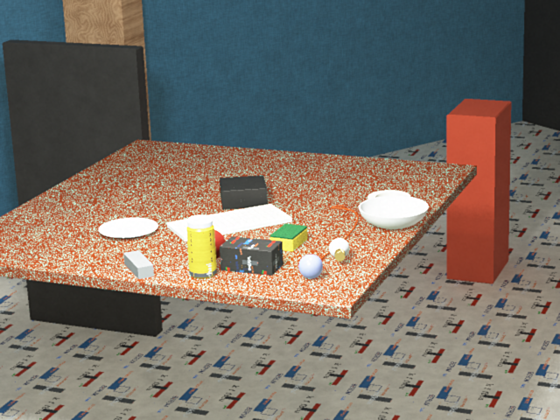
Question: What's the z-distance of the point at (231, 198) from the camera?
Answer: Close to 3.73 meters.

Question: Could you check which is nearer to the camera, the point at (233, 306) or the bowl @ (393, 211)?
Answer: the bowl @ (393, 211)

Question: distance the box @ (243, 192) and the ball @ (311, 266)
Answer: Around 0.59 meters.

